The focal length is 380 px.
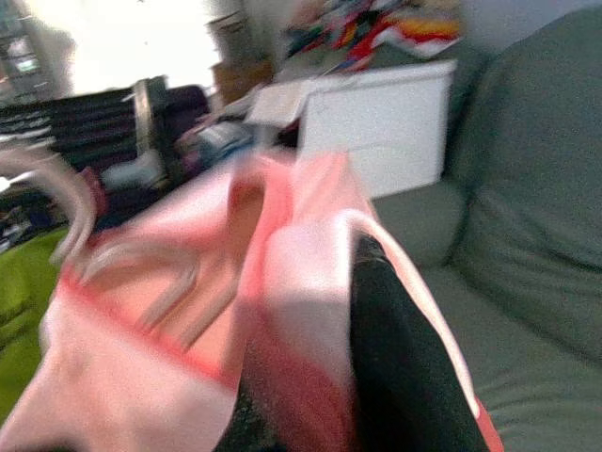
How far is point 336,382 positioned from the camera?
6.2 cm

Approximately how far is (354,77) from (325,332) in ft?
2.564

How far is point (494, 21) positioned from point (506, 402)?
2.784 ft

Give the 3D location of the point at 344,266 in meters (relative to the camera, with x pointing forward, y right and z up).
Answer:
(0.072, 0.008, -0.008)

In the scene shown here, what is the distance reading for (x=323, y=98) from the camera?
0.758 m

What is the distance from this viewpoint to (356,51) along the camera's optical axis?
122.4cm

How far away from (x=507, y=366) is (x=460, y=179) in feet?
1.511

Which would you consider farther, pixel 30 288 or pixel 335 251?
pixel 30 288

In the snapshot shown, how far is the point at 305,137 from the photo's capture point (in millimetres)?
768

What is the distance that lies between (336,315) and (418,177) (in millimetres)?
884

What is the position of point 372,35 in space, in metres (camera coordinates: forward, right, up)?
(1.186, 0.222, 0.589)

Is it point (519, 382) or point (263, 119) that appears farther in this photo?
point (263, 119)

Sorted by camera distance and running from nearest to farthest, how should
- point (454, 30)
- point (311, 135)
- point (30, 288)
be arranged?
point (30, 288) → point (311, 135) → point (454, 30)

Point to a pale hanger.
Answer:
[121, 267]

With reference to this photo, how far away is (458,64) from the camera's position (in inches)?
34.66

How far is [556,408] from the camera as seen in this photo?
1.774 ft

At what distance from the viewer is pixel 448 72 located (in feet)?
2.786

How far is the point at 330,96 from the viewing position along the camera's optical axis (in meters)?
0.763
